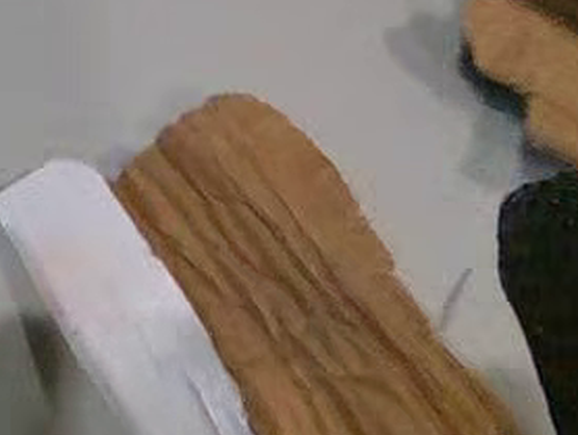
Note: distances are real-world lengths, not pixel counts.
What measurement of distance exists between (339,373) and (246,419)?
0.016 metres

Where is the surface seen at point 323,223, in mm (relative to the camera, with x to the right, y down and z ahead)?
(6, 1, 158)

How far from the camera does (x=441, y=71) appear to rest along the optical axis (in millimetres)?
246

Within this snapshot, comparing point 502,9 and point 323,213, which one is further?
point 502,9

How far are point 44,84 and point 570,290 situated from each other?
12.5 cm

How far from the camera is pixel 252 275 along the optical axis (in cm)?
14.8

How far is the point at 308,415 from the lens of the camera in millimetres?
130

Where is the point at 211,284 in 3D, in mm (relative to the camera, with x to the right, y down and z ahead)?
(-14, 11, 146)

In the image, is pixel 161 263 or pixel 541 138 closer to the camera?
pixel 161 263

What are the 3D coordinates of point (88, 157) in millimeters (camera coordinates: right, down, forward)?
(-41, -12, 169)

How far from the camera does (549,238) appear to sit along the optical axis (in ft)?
0.317

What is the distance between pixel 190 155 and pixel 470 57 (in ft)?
0.411

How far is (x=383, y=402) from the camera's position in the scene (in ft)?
0.436

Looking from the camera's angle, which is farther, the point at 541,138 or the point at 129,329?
the point at 541,138

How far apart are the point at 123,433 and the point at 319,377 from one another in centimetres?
3.1

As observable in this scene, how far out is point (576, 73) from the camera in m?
0.233

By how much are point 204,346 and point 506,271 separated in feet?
0.176

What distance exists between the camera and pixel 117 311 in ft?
0.458

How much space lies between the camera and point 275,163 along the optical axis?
16.3 cm

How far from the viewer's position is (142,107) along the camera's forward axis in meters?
0.186

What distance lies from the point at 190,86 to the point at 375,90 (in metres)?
0.054
